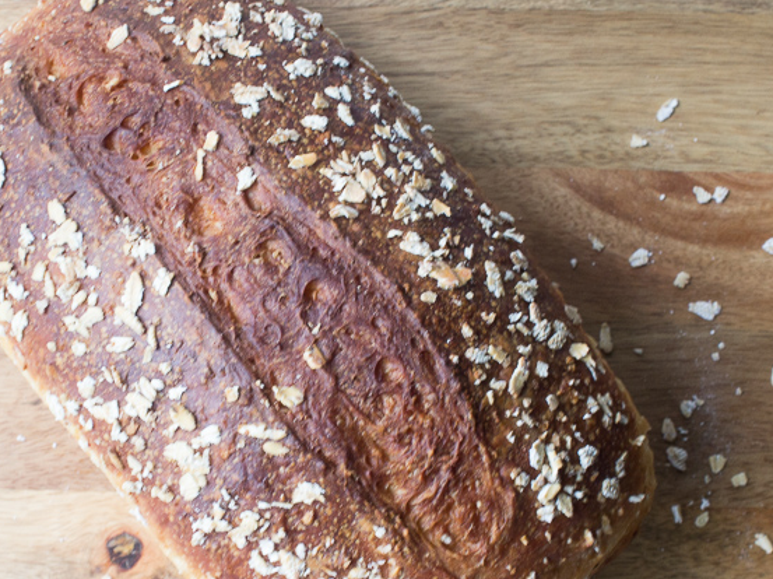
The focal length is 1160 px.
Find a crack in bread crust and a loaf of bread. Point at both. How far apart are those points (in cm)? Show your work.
Crack in bread crust: pixel (283, 299), depth ~ 31.9 cm
Loaf of bread: pixel (280, 326), depth ~ 31.9 cm
Offset in the image plane ~ 0.7 cm
Depth offset = 31.9 - 31.9 = 0.0 cm
Total distance = sqrt(offset in the image plane**2 + depth offset**2) = sqrt(0.7**2 + 0.0**2) = 0.7 cm
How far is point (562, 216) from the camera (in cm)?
39.0
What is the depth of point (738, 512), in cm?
38.0
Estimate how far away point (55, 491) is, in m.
0.39
